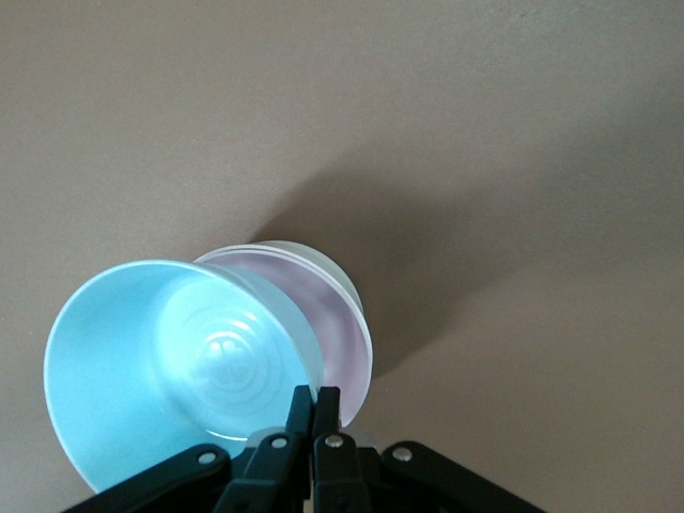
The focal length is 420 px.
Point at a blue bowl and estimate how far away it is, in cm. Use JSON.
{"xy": [172, 364], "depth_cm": 20.1}
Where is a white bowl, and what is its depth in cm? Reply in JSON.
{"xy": [344, 281], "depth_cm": 22.5}
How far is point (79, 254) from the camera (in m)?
0.265
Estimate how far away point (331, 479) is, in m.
0.094
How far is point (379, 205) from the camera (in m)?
0.222
